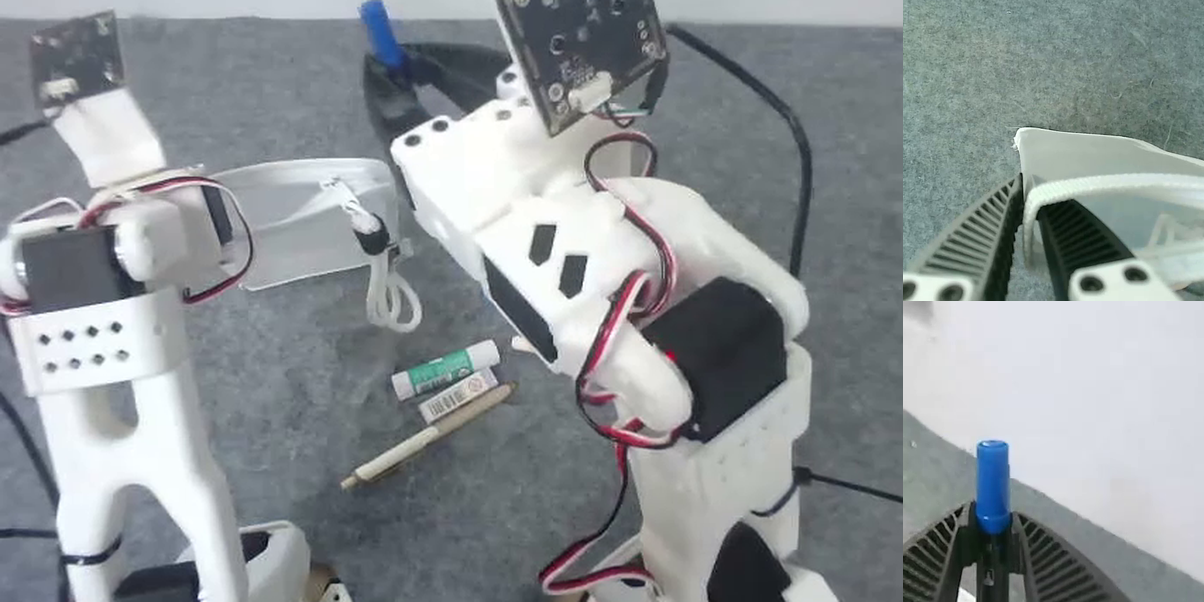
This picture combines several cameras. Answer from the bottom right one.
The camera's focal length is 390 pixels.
the spot at pixel column 1110, row 321 depth estimate: 45.9 centimetres
farther target (the blue-capped pen at column 992, row 490, the spot at pixel column 1044, row 505): the spot at pixel column 1044, row 505
the spot at pixel column 1177, row 582 z distance from camera: 51.1 centimetres
